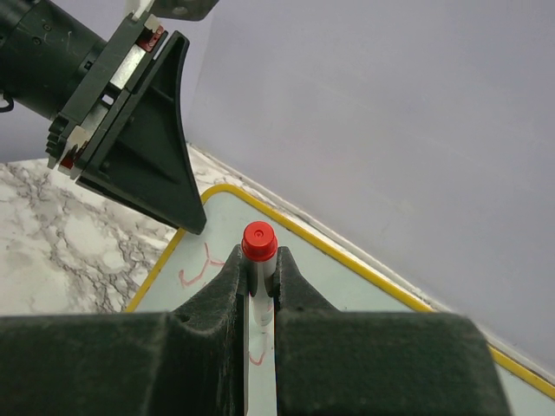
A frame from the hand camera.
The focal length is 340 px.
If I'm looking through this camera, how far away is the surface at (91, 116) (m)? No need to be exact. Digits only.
0.18
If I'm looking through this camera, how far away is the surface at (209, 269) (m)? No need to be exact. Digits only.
0.23
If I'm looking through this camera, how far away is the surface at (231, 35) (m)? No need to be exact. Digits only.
0.70
